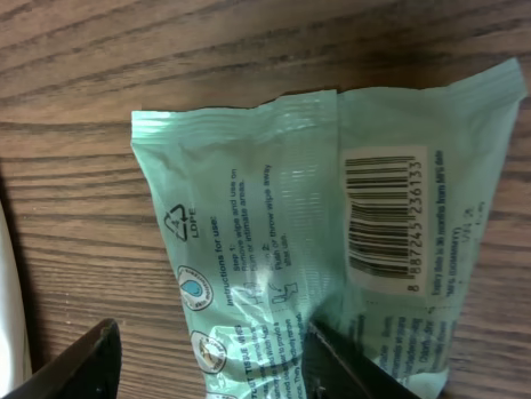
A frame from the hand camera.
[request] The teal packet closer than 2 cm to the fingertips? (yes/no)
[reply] no
